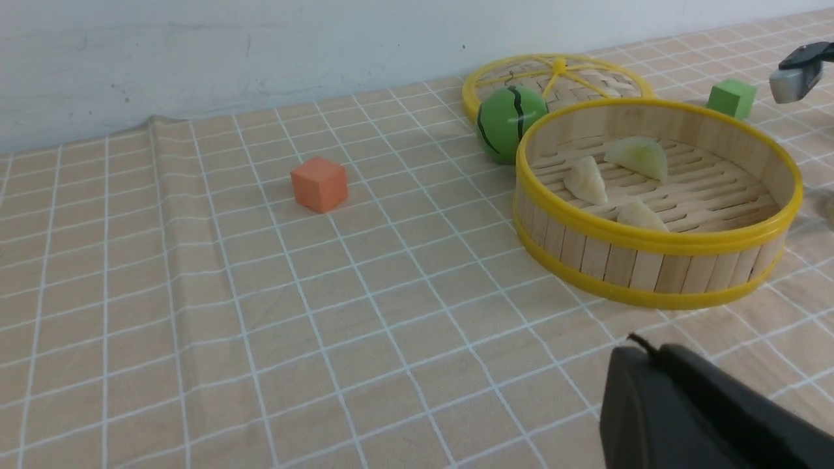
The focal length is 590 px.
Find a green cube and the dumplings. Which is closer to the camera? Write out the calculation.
Green cube: at (731, 98), depth ~ 62.3 cm
Dumplings: at (586, 182), depth ~ 50.2 cm
Depths: 50.2 < 62.3
Closer to the camera: dumplings
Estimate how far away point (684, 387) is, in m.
0.098
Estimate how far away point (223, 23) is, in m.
0.645
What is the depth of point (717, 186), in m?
0.500
